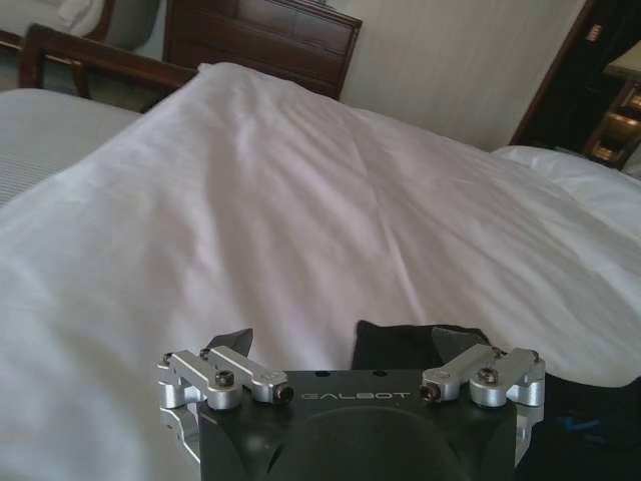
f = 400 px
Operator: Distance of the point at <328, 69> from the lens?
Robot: ~256 cm
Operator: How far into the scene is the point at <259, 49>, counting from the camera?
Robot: ~248 cm
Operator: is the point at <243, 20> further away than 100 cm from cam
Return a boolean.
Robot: true
